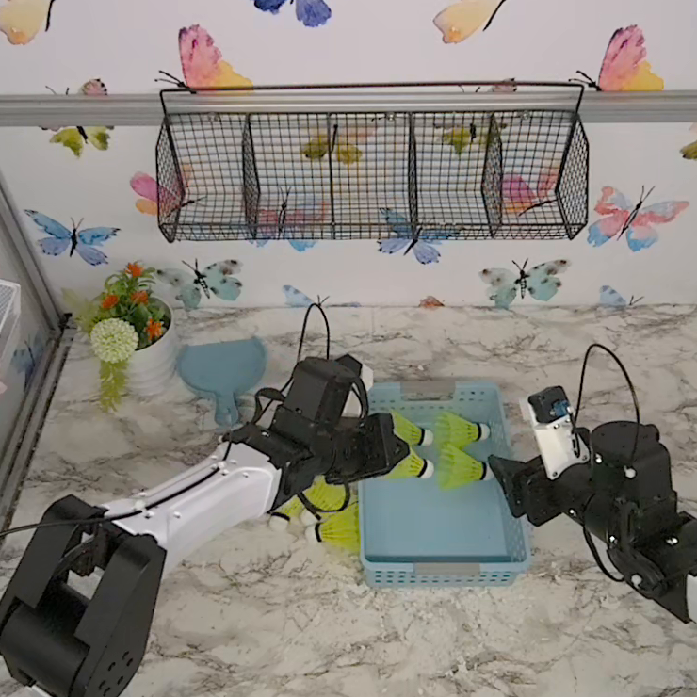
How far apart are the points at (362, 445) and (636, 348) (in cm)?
62.7
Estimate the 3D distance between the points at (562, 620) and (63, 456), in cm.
74.3
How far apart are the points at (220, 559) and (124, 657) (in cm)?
46.1
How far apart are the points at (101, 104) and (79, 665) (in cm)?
75.8
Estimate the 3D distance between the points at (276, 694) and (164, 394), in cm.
50.3
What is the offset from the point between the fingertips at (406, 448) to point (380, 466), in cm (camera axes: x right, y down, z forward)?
-3.6, 1.1, -10.3
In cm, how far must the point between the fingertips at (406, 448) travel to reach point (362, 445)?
11.5
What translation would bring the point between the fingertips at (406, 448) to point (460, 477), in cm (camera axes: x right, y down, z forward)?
8.1, 4.7, 9.0
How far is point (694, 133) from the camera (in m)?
1.014
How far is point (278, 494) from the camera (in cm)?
67.0
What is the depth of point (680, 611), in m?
0.605
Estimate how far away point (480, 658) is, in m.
0.873
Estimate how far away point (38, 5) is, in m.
0.868
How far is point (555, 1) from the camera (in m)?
0.872
